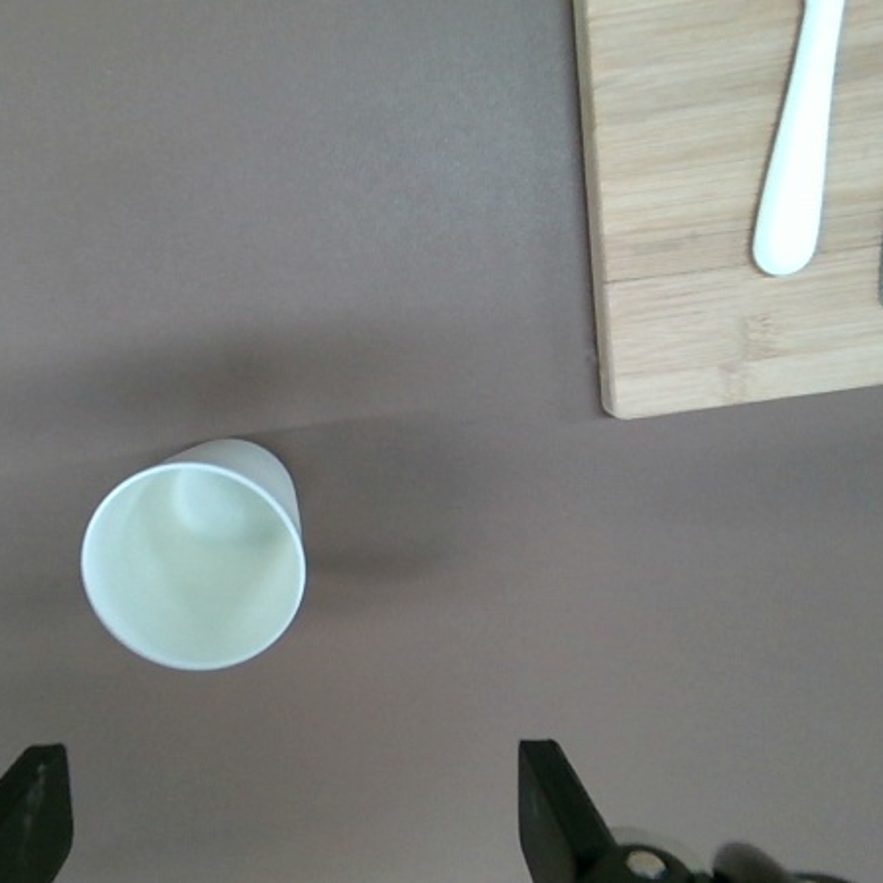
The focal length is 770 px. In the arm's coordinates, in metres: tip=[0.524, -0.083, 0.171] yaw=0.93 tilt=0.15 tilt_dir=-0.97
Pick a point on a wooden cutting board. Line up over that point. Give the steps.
Wooden cutting board: pixel (734, 237)
Where the gripper would land: (334, 508)
Gap right in the image ~ 0.155 m
Gap up in the image ~ 0.112 m
Image right, in the arm's axes = (cos(yaw), sin(yaw)) = (cos(0.93), sin(0.93)) = (0.598, 0.802)
Image up, in the arm's axes = (-sin(yaw), cos(yaw)) = (-0.802, 0.598)
Move = gap right * image right + gap up * image up = 0.155 * (0.598, 0.802) + 0.112 * (-0.802, 0.598) = (0.003, 0.191) m
Target = tip + move = (0.524, -0.083) + (0.003, 0.191) = (0.527, 0.108) m
Length of the move = sqrt(0.003**2 + 0.191**2) = 0.191 m
Lined up before the move (within 0.02 m)? 0.191 >= 0.02, so no
